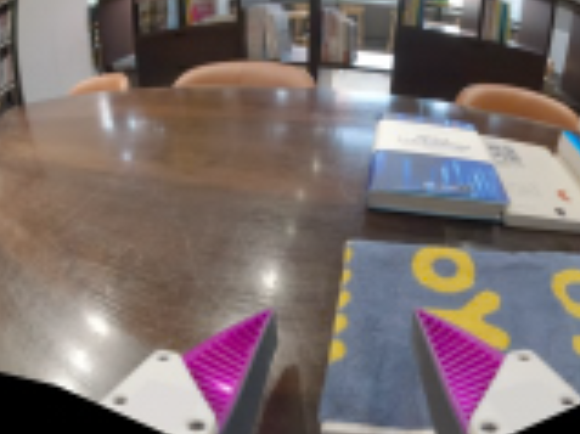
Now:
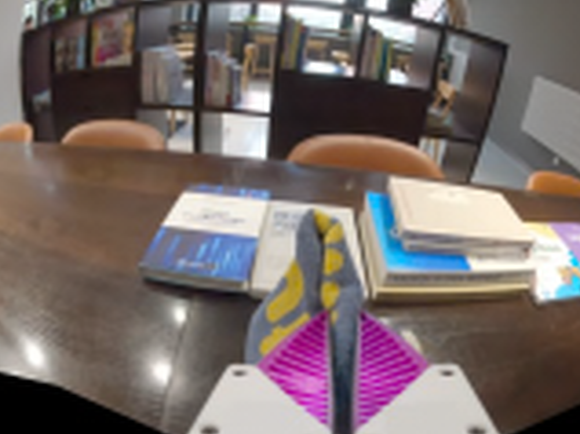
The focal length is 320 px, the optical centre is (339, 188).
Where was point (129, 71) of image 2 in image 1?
[233, 27]
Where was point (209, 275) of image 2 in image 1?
[470, 198]
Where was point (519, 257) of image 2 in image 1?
out of view
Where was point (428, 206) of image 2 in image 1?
out of view
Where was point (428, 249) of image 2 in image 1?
out of view
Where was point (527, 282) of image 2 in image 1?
out of view
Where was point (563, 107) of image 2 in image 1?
out of view
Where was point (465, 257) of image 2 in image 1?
out of view
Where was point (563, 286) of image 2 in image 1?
out of view
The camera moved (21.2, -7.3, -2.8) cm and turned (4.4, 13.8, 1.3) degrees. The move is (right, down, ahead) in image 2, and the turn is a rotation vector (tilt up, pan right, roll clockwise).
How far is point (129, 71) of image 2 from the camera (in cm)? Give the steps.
In image 1: (233, 27)
Lens distortion: too large to triangulate
Estimated depth ≈ 129.4 cm
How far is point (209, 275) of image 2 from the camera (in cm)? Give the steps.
In image 1: (470, 198)
Lens distortion: too large to triangulate
Estimated depth ≈ 35.6 cm
